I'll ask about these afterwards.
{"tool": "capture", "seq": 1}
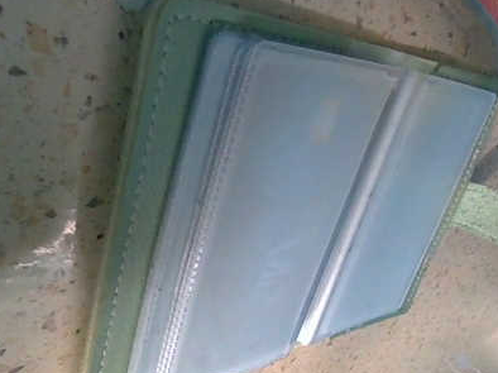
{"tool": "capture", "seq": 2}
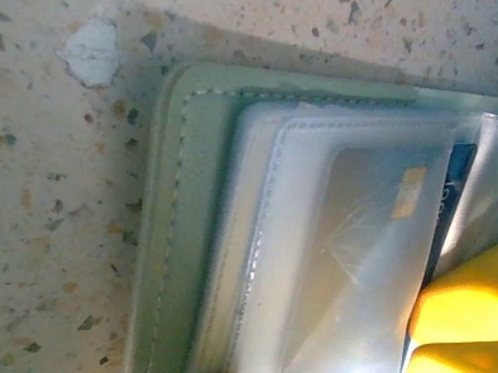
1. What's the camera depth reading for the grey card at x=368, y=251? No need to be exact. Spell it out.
Eleven centimetres.
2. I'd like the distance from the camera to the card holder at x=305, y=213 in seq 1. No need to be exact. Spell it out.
Thirteen centimetres.
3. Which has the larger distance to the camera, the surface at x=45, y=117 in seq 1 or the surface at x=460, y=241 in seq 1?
The surface at x=460, y=241 in seq 1.
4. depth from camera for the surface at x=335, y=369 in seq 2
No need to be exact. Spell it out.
Eleven centimetres.
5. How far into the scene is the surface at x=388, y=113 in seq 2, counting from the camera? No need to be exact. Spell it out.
Ten centimetres.
